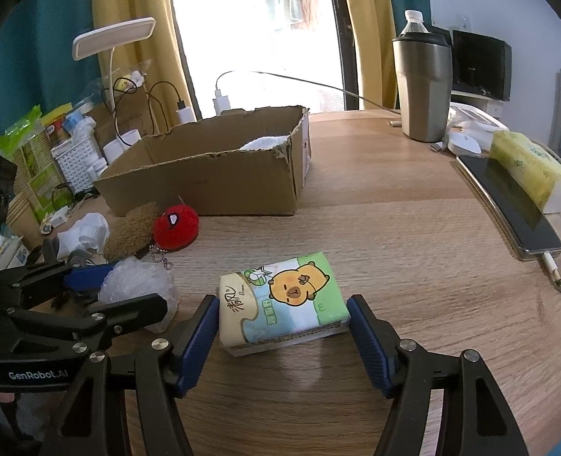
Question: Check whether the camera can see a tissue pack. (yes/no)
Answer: Yes.

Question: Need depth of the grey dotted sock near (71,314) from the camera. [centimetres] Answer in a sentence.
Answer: I'd need a view that shows the grey dotted sock, and this one doesn't.

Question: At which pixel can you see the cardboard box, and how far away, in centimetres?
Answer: (210,177), 18.5 cm

